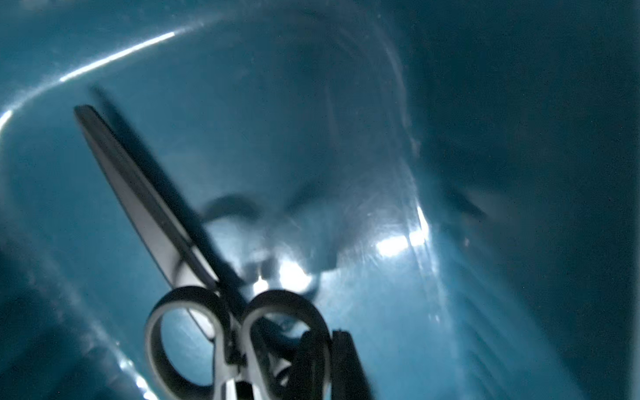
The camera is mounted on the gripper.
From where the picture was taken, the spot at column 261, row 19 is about 8.2 cm away.
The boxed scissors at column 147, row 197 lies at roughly 9.3 cm from the camera.
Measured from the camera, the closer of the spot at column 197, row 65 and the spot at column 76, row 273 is the spot at column 197, row 65.
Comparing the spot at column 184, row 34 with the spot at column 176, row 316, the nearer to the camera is the spot at column 184, row 34.
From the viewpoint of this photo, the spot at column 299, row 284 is 11.6 cm away.
